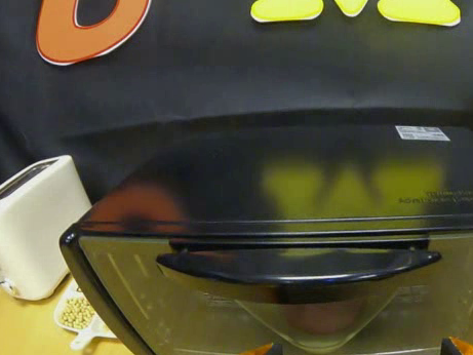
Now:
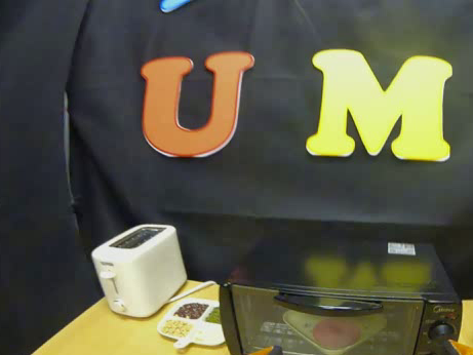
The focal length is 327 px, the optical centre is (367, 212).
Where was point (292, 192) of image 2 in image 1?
[232, 80]
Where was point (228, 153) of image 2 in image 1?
[141, 41]
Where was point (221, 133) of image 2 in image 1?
[130, 19]
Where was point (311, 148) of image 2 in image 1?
[259, 14]
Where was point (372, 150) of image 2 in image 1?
[350, 10]
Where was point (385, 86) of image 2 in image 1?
out of view
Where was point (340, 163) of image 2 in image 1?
[302, 32]
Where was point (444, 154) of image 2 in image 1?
[453, 18]
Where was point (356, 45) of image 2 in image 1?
out of view
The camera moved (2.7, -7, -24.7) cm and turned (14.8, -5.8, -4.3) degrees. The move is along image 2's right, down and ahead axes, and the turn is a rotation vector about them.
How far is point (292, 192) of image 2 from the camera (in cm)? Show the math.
In image 1: (232, 80)
Lens distortion: too large to triangulate
Depth ≈ 75.7 cm
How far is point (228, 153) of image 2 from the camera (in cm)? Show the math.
In image 1: (141, 41)
Lens distortion: too large to triangulate
Depth ≈ 72.2 cm
